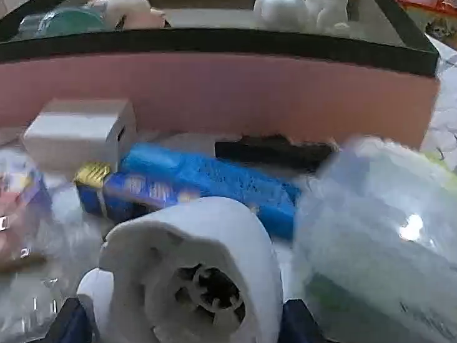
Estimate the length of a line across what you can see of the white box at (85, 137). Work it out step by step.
Physical size ≈ 5.9 cm
Opposite edges: (22, 138), (135, 137)
Size in the image = √((135 - 22)² + (138 - 137)²) = 113 px
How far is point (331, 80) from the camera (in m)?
0.161
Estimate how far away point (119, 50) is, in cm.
17.7
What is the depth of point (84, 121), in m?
0.185
